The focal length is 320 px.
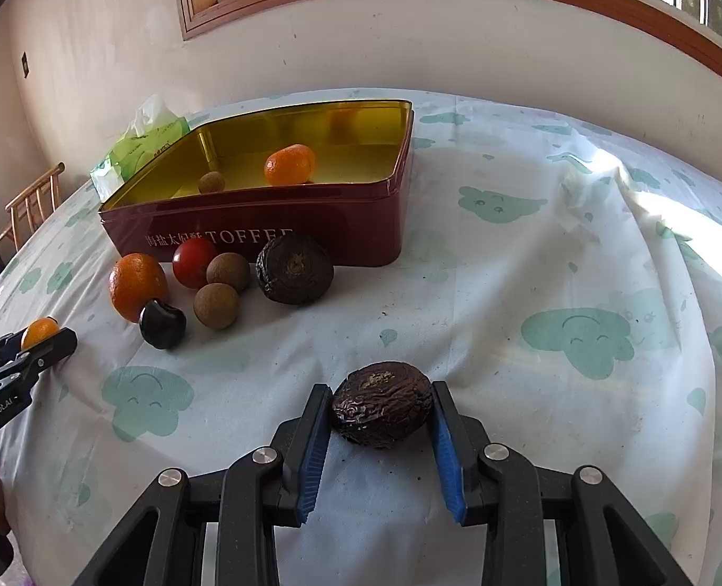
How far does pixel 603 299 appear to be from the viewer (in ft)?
0.483

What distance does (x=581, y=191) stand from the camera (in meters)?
0.215

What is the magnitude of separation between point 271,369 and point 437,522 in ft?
0.312

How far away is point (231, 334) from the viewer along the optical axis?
6.16 inches

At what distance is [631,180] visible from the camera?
242 mm

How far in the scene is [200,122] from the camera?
510mm

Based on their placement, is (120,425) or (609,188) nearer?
(120,425)

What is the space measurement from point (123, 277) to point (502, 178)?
28.3cm

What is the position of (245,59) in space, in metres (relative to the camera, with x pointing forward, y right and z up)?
(0.624, -0.299, 0.594)

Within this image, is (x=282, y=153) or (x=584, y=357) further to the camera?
(x=282, y=153)

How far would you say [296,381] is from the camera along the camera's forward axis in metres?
0.134

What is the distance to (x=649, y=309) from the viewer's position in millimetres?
133

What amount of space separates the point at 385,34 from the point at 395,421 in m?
0.688

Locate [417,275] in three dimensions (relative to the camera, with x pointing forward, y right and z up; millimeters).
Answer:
(170, 30, 9)

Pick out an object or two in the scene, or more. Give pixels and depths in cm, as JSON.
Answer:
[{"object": "tablecloth", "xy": [539, 269], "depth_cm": 16.3}, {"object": "red tin", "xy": [329, 232], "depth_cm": 16.8}]

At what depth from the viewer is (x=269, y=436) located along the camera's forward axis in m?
0.118

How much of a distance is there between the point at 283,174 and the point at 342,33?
1.774 ft

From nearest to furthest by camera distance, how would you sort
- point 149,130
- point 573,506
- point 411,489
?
point 573,506 < point 411,489 < point 149,130
